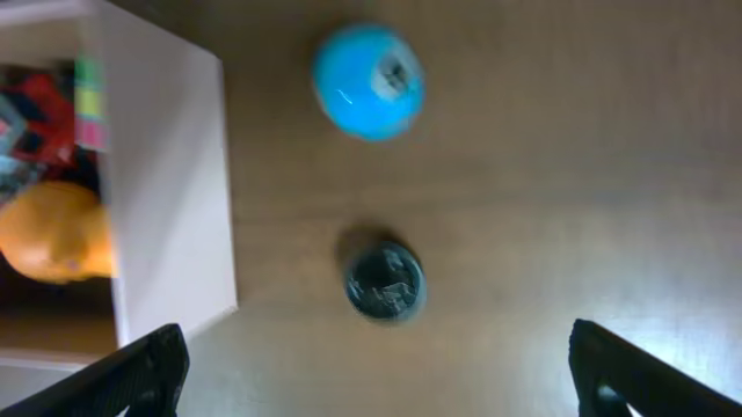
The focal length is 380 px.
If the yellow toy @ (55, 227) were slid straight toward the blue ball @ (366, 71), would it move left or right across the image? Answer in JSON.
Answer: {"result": "right"}
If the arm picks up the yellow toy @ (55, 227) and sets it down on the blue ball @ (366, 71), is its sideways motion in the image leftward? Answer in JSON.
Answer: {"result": "no"}
